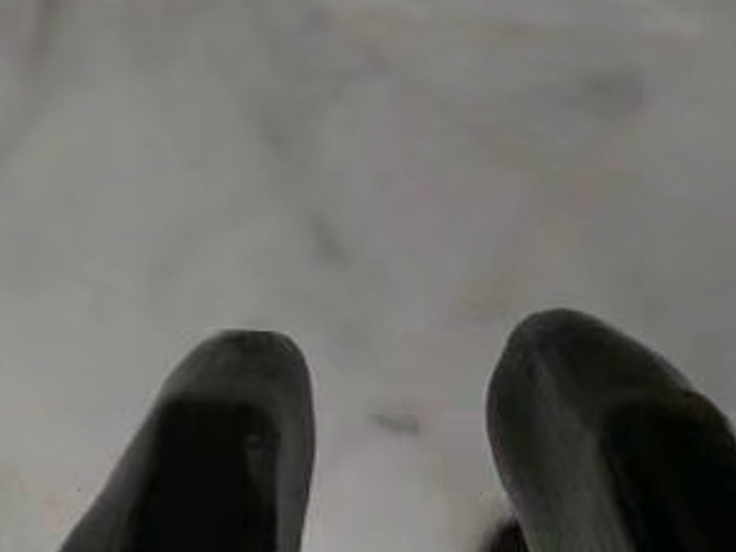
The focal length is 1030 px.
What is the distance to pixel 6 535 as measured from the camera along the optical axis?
68.3 centimetres

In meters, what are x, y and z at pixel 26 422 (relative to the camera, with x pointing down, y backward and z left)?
(0.102, -0.696, 0.236)

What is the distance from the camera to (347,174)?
0.688 meters

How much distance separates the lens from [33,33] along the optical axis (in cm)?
76.4

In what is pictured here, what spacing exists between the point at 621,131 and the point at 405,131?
0.141 metres

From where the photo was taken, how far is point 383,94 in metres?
0.696

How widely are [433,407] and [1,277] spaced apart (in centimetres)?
32.5

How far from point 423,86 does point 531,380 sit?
618mm

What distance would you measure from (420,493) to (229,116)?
0.952 feet

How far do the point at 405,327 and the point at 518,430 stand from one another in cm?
57.8

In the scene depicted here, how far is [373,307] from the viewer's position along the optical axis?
673 mm

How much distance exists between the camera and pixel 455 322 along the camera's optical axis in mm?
667

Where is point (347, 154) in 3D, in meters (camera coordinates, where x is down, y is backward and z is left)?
(-0.082, -0.690, 0.014)

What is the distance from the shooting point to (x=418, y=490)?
2.162 ft

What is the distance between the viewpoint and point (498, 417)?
0.100 m

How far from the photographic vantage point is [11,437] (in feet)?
2.280

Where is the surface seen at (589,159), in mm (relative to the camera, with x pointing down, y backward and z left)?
(-76, -672, -144)
